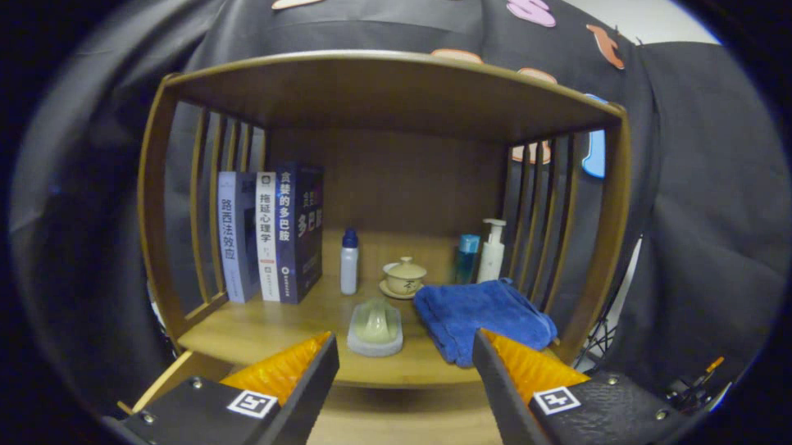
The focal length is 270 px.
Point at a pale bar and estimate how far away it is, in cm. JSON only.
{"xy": [375, 329], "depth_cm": 31.4}
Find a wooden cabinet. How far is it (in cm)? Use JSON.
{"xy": [386, 93], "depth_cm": 29.9}
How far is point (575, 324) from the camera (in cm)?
28.6
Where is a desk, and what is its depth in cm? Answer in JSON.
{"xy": [263, 331], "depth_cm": 32.4}
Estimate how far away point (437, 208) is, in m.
0.577
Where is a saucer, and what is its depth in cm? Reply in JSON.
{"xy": [404, 295], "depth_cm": 48.1}
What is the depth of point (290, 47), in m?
0.466
